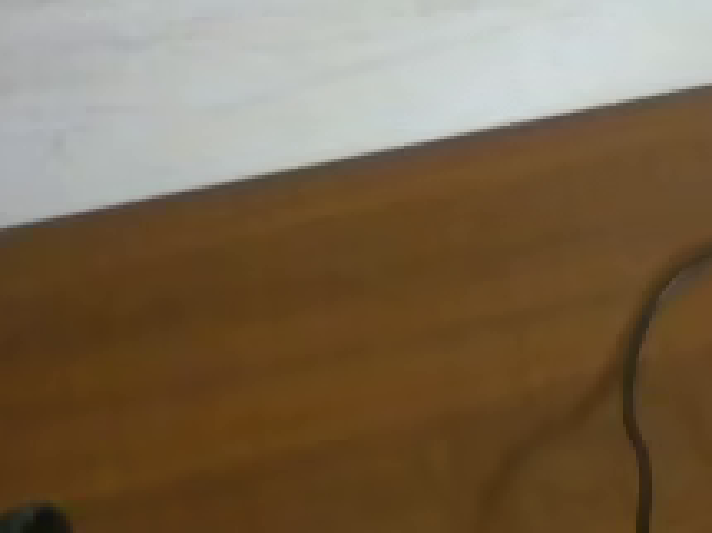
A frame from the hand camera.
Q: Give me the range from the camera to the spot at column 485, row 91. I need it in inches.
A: Around 22.2 inches.
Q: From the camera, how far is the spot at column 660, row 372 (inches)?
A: Around 20.9 inches.
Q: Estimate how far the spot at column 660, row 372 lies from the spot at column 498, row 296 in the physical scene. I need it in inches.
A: Around 3.6 inches.
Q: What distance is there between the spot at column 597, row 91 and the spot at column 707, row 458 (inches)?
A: Around 8.2 inches.
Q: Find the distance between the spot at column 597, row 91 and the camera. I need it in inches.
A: Around 22.8 inches.
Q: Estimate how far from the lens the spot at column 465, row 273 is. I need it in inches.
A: Around 22.4 inches.
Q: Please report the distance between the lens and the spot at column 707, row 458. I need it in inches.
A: Around 20.1 inches.
